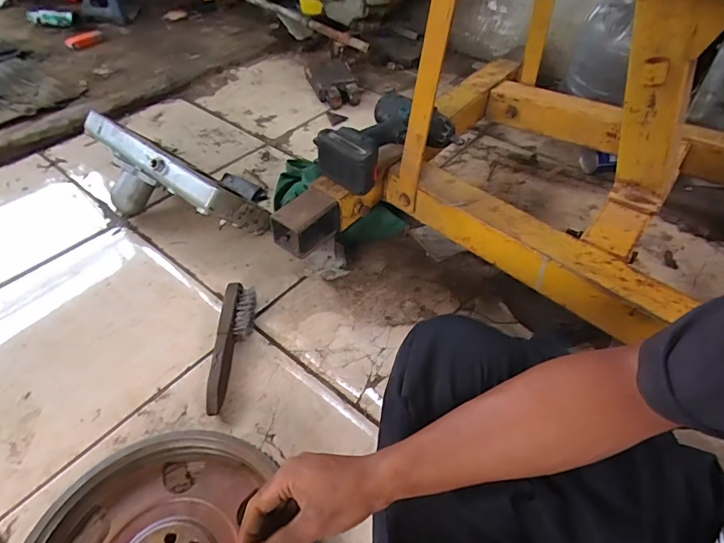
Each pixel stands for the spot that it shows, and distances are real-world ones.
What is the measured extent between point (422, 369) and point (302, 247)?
1.138ft

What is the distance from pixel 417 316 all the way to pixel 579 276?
274 millimetres

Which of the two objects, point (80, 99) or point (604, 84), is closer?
point (604, 84)

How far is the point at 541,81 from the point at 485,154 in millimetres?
478

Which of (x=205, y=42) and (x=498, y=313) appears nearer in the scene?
(x=498, y=313)

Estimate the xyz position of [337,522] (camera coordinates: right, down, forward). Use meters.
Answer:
(-0.021, 0.215, 0.382)

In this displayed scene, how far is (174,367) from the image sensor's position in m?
0.704

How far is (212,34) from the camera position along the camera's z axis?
1.455 meters

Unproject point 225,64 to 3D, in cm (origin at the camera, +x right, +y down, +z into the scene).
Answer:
(-42.0, -64.0, 137.5)

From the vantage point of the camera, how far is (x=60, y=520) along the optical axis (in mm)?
507

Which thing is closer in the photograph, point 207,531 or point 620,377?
point 620,377

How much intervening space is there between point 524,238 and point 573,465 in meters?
0.360

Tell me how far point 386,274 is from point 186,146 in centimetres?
64.4

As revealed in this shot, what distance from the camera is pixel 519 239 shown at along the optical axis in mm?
673

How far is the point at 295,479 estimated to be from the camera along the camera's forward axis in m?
0.403

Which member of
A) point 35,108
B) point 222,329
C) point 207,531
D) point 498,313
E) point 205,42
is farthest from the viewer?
point 205,42

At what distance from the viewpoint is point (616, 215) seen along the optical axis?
0.706 meters

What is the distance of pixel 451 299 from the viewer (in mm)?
815

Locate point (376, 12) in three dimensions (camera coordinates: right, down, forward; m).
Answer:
(0.042, -0.769, 1.322)

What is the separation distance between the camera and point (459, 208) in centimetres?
72.1

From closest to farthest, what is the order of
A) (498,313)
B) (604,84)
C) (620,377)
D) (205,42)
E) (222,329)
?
(620,377), (222,329), (498,313), (604,84), (205,42)

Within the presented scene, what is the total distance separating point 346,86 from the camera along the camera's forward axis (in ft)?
4.109

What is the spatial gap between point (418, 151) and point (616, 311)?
0.374 metres
